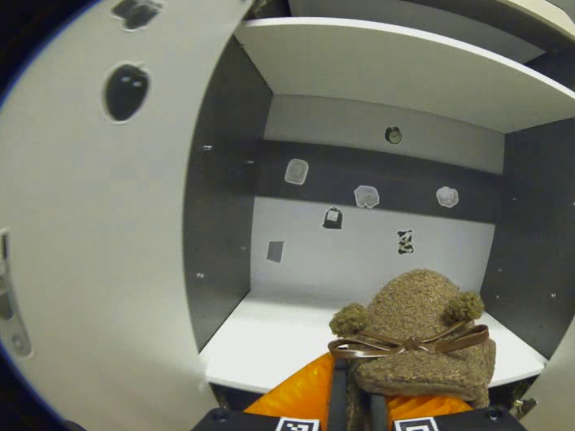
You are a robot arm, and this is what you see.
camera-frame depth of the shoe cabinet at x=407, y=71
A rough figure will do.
12 in.

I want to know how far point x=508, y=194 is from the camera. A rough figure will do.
15 in.

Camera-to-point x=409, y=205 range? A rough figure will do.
18 in.

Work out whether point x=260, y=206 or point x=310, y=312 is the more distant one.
Point x=260, y=206.

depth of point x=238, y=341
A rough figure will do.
13 in.

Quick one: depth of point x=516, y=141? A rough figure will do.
14 in.

